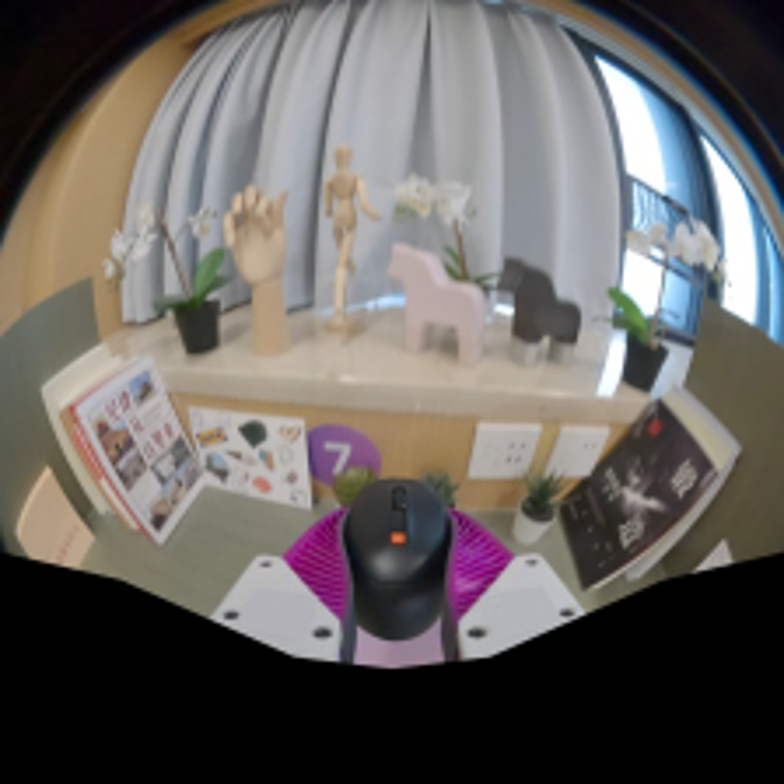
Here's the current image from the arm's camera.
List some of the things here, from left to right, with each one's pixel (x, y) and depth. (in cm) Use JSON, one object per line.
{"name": "white potted orchid", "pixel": [197, 316], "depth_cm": 40.6}
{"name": "sticker sheet", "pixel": [246, 453], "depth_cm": 42.3}
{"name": "wooden hand model", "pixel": [253, 229], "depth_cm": 34.5}
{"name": "purple round sign", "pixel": [334, 449], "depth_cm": 41.4}
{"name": "wooden mannequin figure", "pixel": [344, 183], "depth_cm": 39.9}
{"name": "small potted succulent", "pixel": [348, 484], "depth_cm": 38.2}
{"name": "white potted orchid", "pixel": [418, 197], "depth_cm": 38.6}
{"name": "pink horse figurine", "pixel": [432, 295], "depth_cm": 39.2}
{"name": "small potted succulent", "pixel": [439, 484], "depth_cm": 37.4}
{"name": "white wall socket", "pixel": [498, 449], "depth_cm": 38.3}
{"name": "small potted succulent", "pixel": [537, 512], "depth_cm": 37.4}
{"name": "black horse figurine", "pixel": [537, 316], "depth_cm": 38.0}
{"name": "white wall socket", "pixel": [579, 449], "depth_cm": 37.6}

